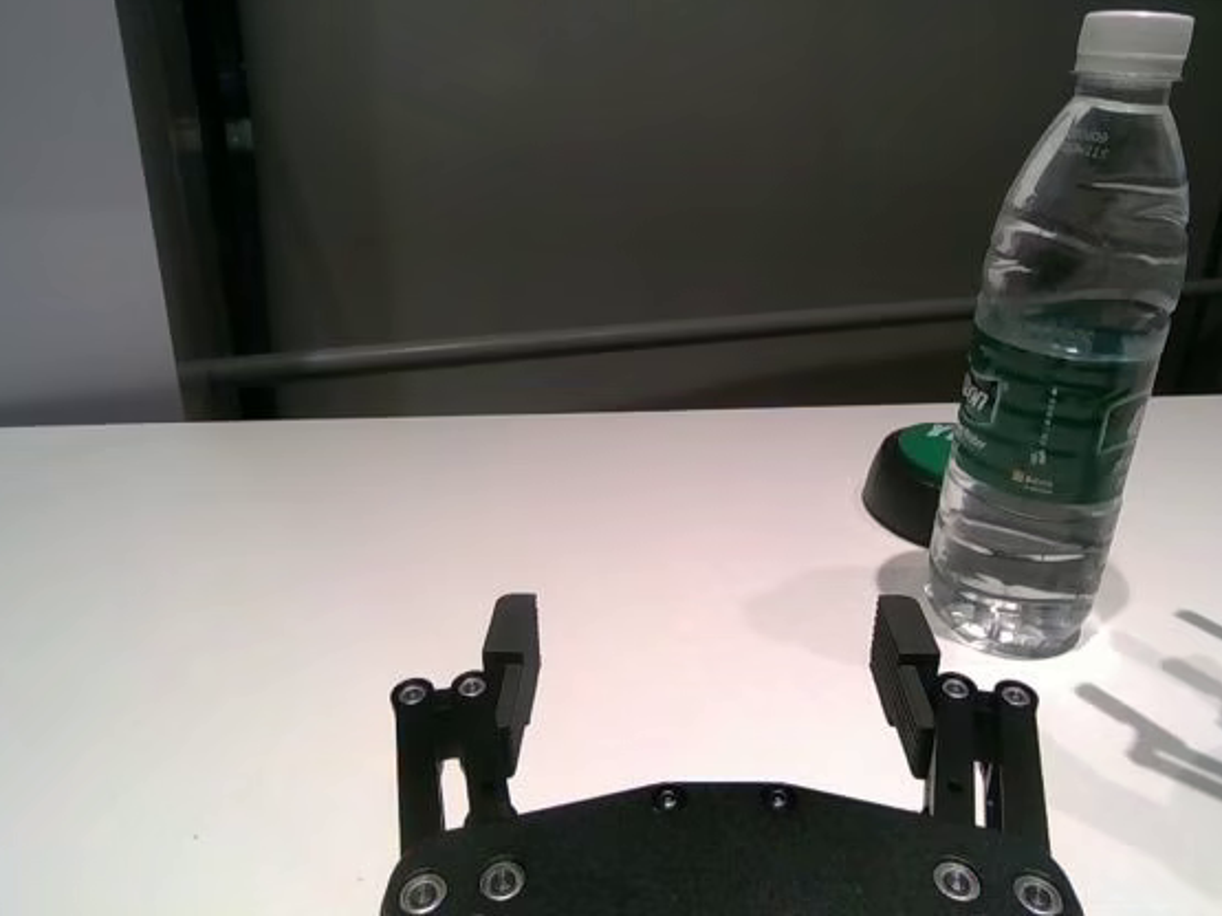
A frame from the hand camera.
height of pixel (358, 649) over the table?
0.0cm.
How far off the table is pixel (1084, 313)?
13.2cm.
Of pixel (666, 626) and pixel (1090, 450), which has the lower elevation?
Pixel (666, 626).
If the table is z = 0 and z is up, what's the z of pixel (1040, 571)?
3.9cm.
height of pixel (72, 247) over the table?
8.7cm.
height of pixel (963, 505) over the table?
5.4cm.
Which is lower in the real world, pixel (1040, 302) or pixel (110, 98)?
Pixel (1040, 302).
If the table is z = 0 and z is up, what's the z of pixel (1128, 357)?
12.1cm.
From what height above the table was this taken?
20.2cm.
